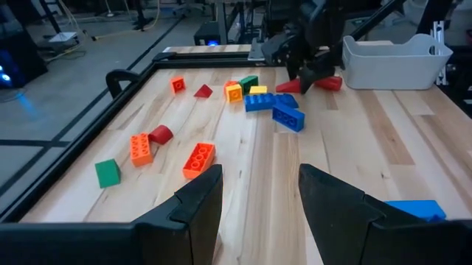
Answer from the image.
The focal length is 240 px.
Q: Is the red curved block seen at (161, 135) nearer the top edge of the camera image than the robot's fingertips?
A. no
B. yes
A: B
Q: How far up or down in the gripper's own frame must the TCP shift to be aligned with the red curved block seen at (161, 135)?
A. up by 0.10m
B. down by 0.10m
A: B
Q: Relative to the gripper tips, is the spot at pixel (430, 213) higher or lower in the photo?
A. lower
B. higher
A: A
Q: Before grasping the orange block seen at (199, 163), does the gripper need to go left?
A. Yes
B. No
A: A
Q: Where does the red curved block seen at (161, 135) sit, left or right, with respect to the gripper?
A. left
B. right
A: A
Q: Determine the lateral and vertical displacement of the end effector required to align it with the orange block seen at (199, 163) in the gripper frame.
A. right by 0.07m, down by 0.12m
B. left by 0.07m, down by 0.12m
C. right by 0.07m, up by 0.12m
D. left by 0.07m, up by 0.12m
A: B
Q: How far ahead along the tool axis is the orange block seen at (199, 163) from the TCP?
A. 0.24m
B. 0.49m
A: A
